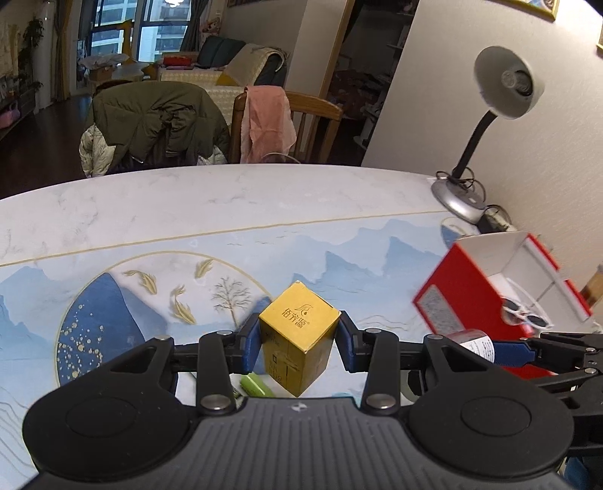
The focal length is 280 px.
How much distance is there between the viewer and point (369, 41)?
350.0 centimetres

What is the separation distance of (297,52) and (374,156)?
112.8 cm

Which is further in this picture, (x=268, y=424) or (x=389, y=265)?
(x=389, y=265)

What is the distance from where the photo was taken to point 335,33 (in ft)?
5.302

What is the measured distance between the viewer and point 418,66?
0.873m

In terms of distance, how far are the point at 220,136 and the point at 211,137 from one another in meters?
0.058

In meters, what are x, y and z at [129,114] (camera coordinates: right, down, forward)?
(-0.647, -0.524, 0.846)

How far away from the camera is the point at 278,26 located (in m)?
1.742

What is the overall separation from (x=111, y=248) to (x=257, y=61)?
1.940 m

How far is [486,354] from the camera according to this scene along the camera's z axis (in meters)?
0.153

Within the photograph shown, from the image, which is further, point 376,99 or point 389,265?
point 376,99

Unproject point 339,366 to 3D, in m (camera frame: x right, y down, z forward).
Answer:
(0.042, 0.117, 0.270)

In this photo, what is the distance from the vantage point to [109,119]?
80.1 cm

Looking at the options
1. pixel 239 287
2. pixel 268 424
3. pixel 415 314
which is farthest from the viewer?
pixel 415 314

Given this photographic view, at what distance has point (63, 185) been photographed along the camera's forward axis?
362mm

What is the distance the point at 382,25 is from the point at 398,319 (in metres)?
4.685

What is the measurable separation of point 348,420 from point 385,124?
4.155 feet

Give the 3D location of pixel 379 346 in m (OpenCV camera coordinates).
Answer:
(0.028, 0.033, 0.091)

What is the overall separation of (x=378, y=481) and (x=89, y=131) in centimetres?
119.3

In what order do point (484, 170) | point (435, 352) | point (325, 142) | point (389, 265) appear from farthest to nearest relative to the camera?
point (325, 142) > point (484, 170) > point (389, 265) > point (435, 352)

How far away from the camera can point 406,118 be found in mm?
1002

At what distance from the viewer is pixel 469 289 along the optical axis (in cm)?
27.2

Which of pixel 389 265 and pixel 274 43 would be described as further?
pixel 274 43
